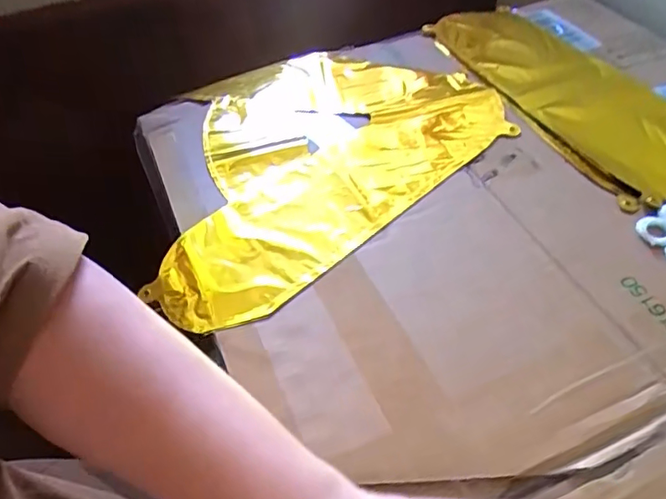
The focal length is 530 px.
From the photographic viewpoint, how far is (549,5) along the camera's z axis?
693 millimetres

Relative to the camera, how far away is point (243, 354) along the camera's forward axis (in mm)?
355

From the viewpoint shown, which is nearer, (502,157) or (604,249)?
(604,249)

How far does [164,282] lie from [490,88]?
380 mm

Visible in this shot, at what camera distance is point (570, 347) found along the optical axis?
1.157ft

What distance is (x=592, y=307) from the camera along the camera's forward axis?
37.8cm

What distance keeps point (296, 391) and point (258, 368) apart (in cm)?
3.2

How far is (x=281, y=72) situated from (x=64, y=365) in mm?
446

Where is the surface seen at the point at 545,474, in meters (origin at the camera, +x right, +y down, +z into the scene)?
(0.119, 0.127, 0.302)

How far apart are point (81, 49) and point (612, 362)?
1.810 feet

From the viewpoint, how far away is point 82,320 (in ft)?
0.759

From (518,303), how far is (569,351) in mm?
45

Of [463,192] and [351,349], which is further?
[463,192]

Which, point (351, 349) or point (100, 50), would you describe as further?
point (100, 50)

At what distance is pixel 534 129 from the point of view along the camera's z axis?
51.1 cm

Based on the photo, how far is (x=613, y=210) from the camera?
17.32 inches

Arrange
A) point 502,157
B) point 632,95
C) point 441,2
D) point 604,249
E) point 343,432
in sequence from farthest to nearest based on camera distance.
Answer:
point 441,2, point 632,95, point 502,157, point 604,249, point 343,432

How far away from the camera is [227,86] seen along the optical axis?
57.3 centimetres

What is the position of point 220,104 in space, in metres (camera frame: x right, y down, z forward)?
(-0.118, -0.153, 0.548)

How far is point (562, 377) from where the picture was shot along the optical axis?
33.9 centimetres

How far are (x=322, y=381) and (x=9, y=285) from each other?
192 millimetres

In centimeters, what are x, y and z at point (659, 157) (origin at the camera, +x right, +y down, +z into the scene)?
(28.9, -8.1, 47.9)

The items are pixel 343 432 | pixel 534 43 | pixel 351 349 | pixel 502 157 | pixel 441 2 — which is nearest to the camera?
pixel 343 432
